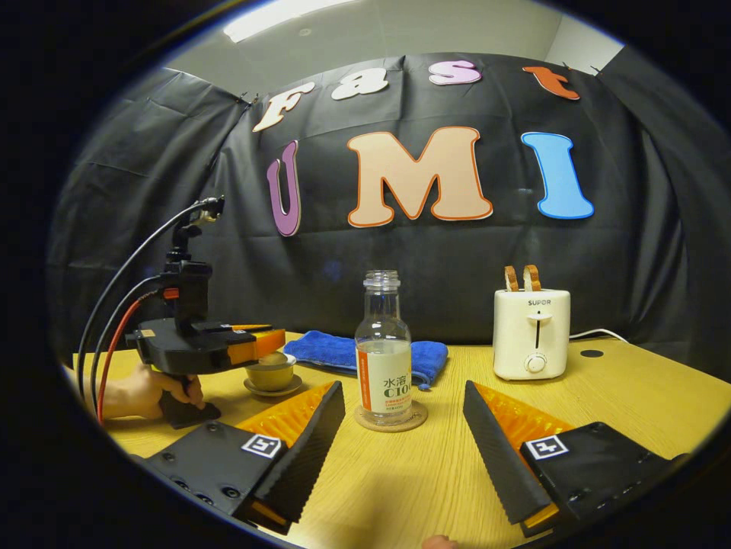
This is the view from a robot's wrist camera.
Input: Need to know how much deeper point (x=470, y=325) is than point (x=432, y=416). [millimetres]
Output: roughly 307 millimetres
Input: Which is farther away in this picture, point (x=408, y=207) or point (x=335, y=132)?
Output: point (x=335, y=132)
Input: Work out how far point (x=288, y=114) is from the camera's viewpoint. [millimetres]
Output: roughly 832 millimetres
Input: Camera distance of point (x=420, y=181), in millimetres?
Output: roughly 620 millimetres
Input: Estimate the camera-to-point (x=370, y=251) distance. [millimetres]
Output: roughly 681 millimetres
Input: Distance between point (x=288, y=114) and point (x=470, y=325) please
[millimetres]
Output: roughly 1184 millimetres
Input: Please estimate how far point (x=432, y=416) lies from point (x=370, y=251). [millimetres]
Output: roughly 510 millimetres
